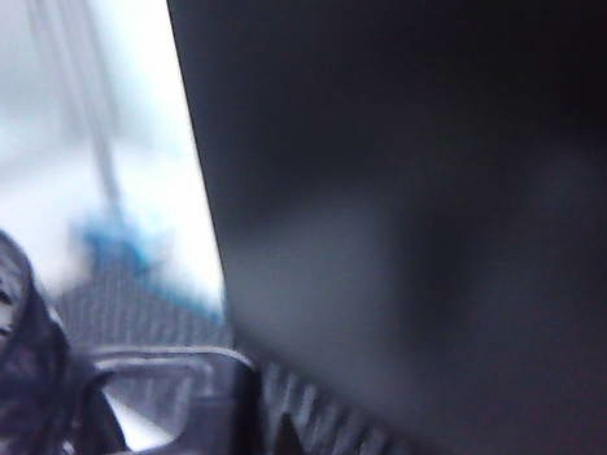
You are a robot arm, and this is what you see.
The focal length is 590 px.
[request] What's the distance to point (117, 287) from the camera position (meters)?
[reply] About 0.615 meters.
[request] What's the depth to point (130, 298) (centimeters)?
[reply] About 59.6 centimeters.
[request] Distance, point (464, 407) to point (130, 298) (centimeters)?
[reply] About 39.8 centimeters.
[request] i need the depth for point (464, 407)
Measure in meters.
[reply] About 0.286 meters.
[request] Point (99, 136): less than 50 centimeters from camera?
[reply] No.
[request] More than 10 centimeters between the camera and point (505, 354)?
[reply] Yes.
